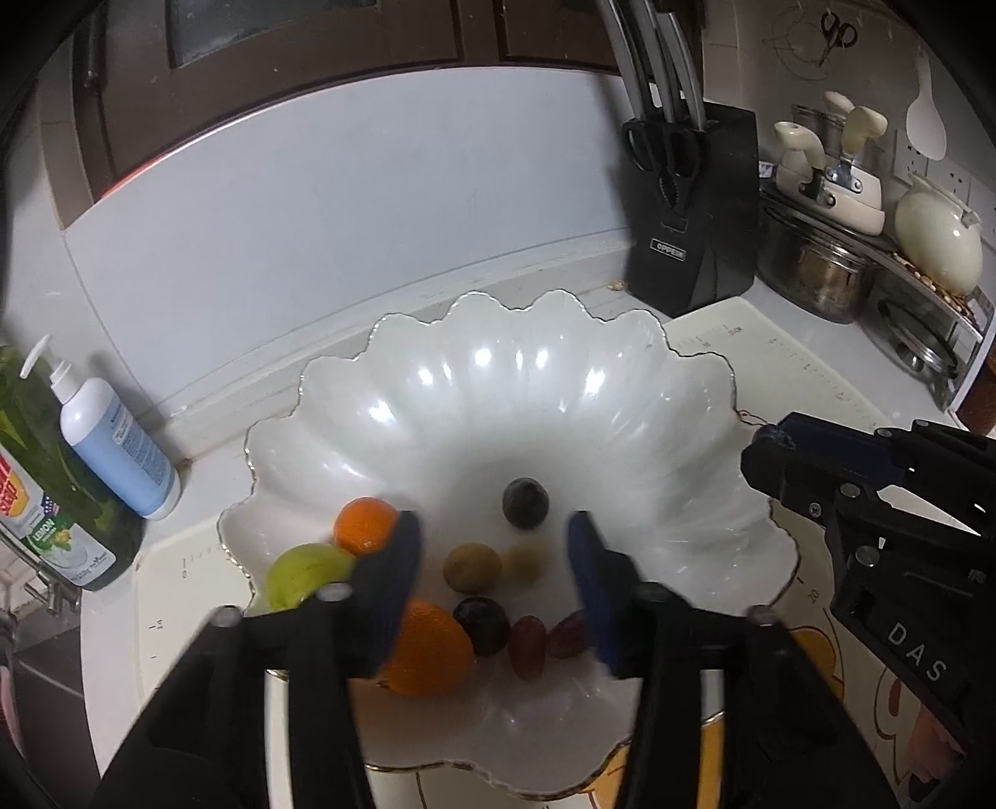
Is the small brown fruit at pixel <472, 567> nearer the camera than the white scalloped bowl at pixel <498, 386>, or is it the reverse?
The small brown fruit
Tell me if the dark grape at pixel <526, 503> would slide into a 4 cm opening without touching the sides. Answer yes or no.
Yes
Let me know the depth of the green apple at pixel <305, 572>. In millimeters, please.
130 mm
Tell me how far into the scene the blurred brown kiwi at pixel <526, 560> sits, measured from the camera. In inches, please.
7.7 in
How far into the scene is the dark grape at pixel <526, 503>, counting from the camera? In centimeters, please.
19.7 cm
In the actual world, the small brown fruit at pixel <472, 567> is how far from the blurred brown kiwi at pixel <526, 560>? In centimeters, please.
3.6 cm
